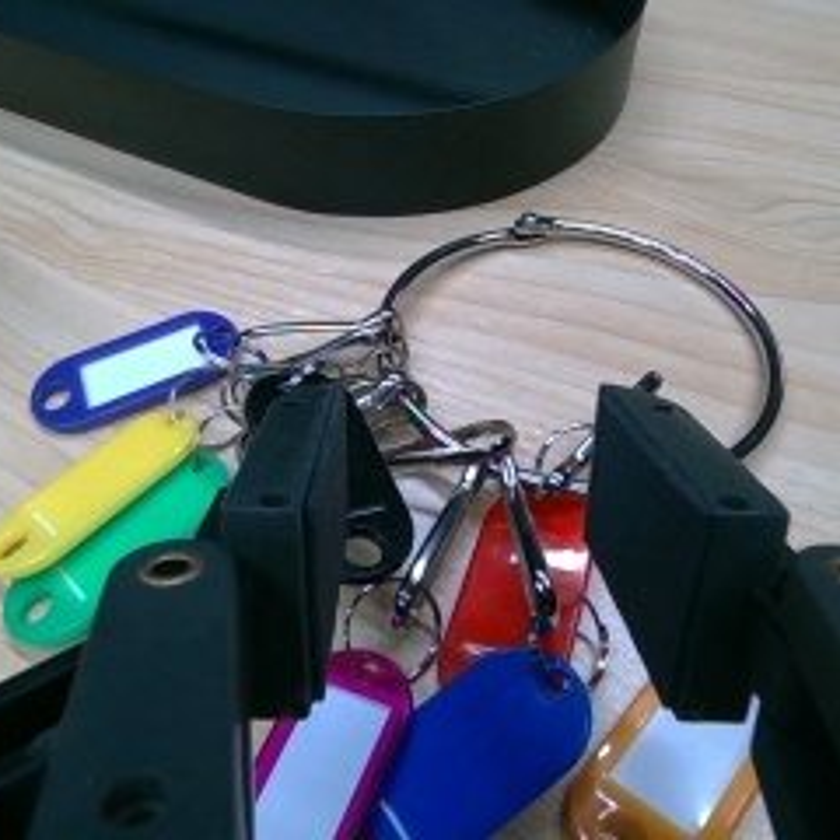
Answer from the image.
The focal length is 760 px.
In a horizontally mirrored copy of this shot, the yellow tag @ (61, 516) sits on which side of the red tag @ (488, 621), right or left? Right
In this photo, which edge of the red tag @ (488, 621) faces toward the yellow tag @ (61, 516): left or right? Left
